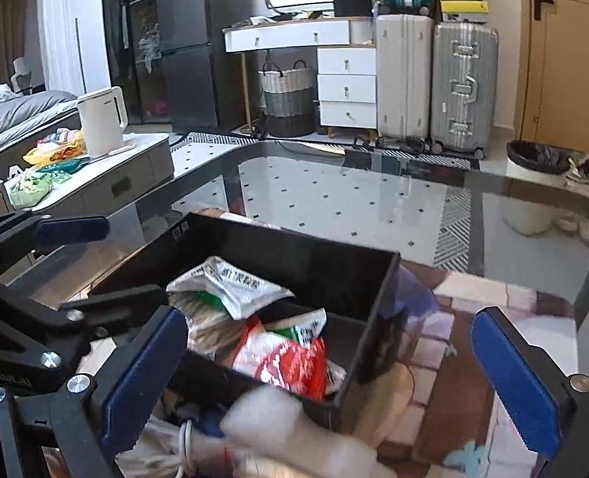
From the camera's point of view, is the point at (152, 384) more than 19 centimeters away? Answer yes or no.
No.
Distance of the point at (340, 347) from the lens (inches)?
Roughly 9.4 inches from the viewpoint.
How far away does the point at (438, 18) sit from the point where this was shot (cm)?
Looks like 143.9 centimeters.
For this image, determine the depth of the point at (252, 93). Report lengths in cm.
Estimated at 230.7 centimeters.
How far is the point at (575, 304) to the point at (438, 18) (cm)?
roughly 178.6 centimeters
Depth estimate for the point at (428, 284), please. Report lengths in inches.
I'd estimate 11.4 inches.
